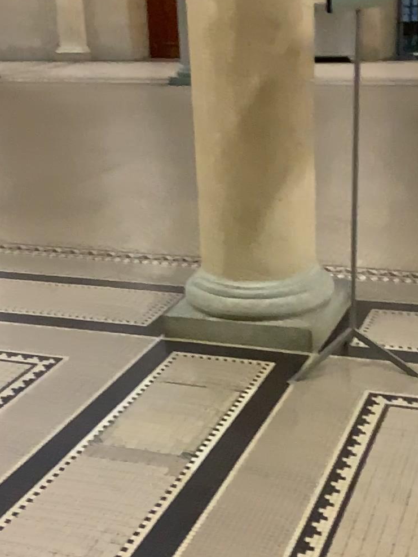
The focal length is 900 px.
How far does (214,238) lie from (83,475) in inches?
54.0

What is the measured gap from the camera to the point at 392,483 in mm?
2841

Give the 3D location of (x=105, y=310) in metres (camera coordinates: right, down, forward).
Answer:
(-0.51, 0.16, 4.48)

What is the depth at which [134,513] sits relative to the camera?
2.78 meters

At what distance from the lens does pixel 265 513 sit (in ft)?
8.95

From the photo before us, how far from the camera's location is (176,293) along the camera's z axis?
15.1 feet

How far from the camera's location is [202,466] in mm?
3019

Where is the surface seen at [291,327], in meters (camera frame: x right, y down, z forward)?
(0.37, 0.22, 3.98)

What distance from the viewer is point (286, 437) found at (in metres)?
3.18

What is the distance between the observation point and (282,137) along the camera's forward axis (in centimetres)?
385

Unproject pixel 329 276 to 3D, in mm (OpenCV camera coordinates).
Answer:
(623, -11, 4623)

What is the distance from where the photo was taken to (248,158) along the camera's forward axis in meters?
3.86

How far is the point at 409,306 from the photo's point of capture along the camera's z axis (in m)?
4.31
